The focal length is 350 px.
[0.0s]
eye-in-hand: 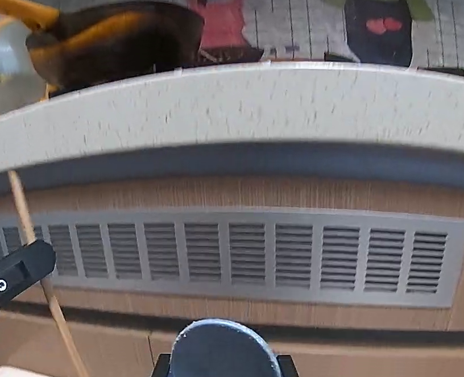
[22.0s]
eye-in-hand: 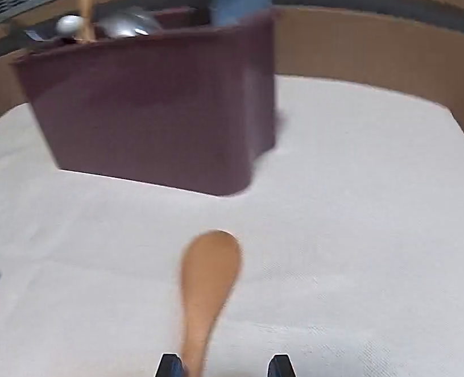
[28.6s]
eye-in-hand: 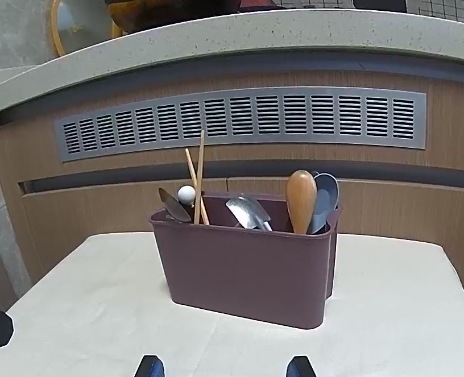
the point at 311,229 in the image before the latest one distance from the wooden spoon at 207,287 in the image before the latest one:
6.7 centimeters
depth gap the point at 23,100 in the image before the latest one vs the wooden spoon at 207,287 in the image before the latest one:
31.8 centimeters
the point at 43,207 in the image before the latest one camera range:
23.7 centimeters
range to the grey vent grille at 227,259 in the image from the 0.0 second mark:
28.7 centimeters
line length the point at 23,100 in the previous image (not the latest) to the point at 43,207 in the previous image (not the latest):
34.8 centimeters
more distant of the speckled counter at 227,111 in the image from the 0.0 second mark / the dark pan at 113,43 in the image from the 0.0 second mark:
the dark pan
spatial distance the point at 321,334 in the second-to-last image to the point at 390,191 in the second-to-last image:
11.6 centimeters
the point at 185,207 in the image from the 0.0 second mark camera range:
28.6 centimeters
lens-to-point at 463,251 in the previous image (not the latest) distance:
16.9 centimeters
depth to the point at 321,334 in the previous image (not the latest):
13.8 centimeters
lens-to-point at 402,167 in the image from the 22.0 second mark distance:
23.4 centimeters
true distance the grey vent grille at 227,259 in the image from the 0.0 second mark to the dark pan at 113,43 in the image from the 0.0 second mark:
36.6 centimeters
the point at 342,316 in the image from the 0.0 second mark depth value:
27.4 centimeters
